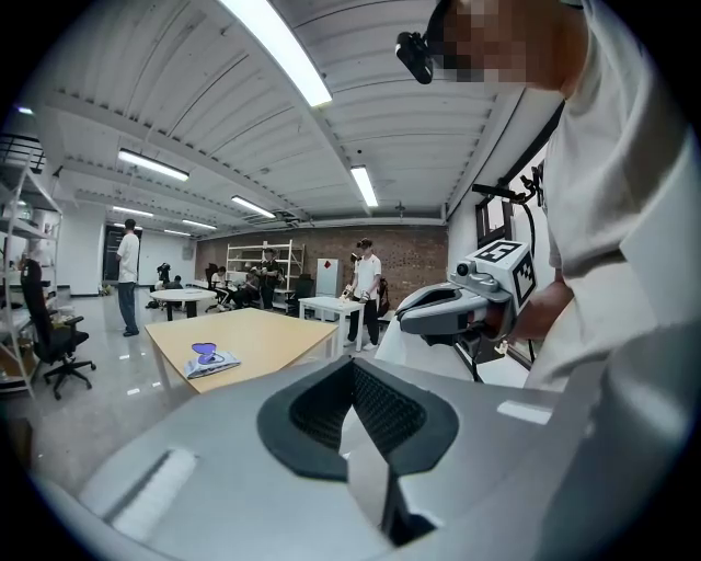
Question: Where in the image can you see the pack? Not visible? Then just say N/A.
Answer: [211, 361]

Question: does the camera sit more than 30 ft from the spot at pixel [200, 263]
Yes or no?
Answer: No.

